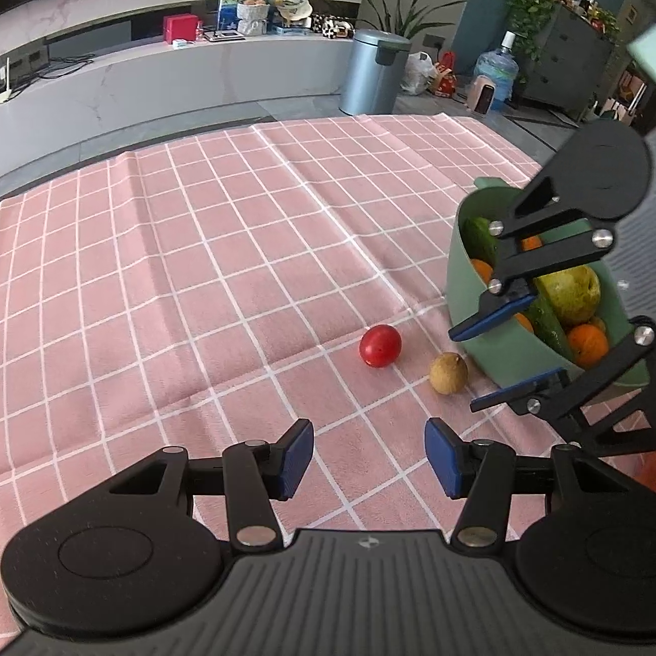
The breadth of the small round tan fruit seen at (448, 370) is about 1.0 in.
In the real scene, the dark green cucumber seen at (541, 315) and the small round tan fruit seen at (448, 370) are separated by 3.4 in, point to point.
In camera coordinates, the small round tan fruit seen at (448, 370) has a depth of 9.3 in.
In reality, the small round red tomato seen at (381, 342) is 1.1 in wide.
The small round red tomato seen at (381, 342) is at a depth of 9.4 in.
